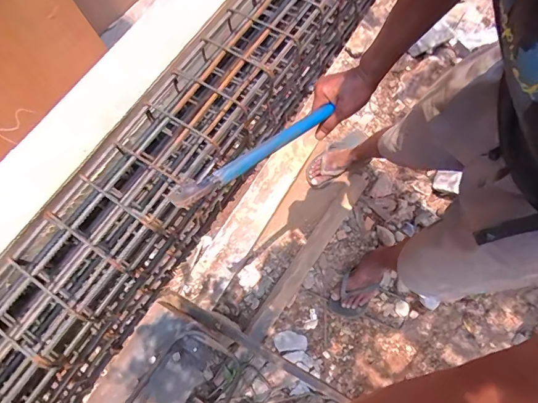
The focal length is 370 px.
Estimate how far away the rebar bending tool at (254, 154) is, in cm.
56.8
